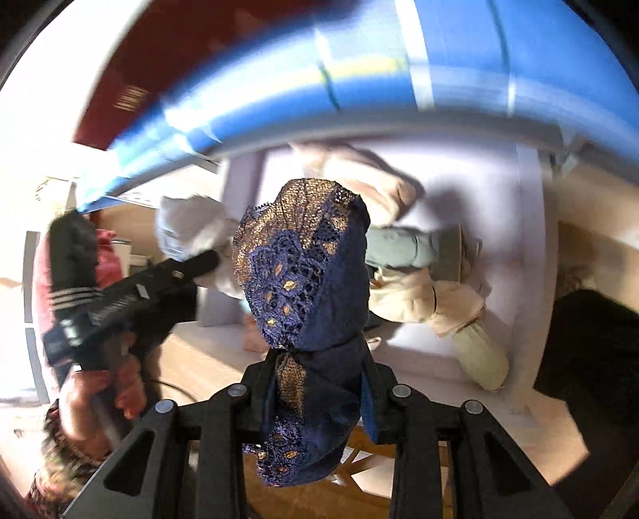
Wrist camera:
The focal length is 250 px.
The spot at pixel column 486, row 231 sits 25.3cm from the camera.
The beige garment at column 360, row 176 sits 28.3cm from the camera.
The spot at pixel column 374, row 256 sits 28.6cm from the camera.
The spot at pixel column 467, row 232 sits 26.6cm from the camera.
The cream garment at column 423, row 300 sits 25.6cm from the camera.
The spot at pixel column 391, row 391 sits 7.7cm from the camera.
